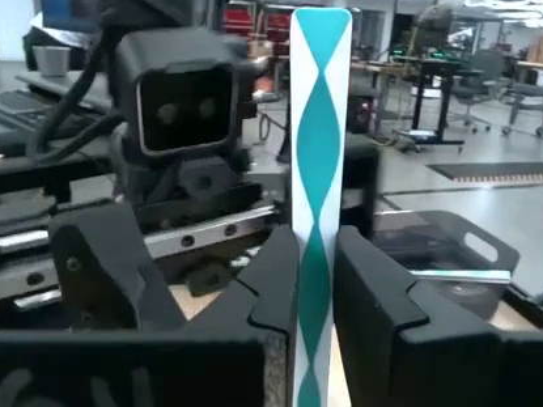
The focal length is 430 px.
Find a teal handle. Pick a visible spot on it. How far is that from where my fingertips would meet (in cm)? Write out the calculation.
Where the fingertips would meet: pixel (316, 244), depth ≈ 10.9 cm
Teal handle: pixel (317, 132), depth ≈ 9.8 cm
Ahead = object depth − fingertip depth = 9.8 − 10.9 = -1.1 cm
Right of the fingertips ≈ -0.1 cm
Down from the fingertips ≈ -2.7 cm
Distance = √(ahead² + right² + down²) = √((-1.1)² + (-0.1)² + (-2.7)²) = 2.9 cm
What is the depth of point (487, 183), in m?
3.678
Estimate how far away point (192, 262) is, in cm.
20.3
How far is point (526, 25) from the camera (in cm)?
481.6
